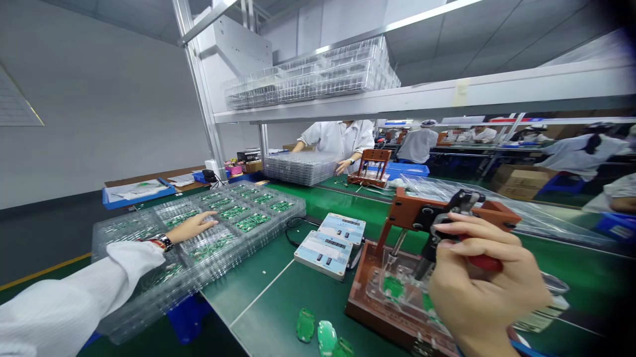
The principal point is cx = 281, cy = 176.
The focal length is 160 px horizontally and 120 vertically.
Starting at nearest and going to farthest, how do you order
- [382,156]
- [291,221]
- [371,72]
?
[371,72], [291,221], [382,156]

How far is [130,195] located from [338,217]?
1.009 m

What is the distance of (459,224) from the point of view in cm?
15.0

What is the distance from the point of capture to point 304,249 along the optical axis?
0.395 metres

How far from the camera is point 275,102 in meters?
0.464

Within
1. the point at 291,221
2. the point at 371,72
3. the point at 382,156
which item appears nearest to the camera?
the point at 371,72

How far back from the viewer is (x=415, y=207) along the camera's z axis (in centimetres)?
24.1

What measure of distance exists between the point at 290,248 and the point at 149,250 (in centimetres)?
32.8

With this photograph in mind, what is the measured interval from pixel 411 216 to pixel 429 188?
2.692 ft

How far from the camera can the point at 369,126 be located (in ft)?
3.659

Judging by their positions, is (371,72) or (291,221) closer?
(371,72)

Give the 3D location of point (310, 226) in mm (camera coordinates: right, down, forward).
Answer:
(99, 227, 533)

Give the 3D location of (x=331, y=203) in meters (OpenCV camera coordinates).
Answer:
(0.451, 0.326, 1.419)

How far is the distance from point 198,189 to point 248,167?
16.14 inches

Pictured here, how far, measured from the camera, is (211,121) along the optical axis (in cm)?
73.1

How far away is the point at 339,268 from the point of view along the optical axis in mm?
340

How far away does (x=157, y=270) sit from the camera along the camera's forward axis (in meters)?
0.326

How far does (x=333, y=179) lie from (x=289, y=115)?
0.680 meters

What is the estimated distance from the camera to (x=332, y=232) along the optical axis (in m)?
0.456

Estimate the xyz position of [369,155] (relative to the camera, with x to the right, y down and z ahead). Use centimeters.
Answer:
(49.5, -16.3, 87.6)

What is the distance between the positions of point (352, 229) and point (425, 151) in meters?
4.063
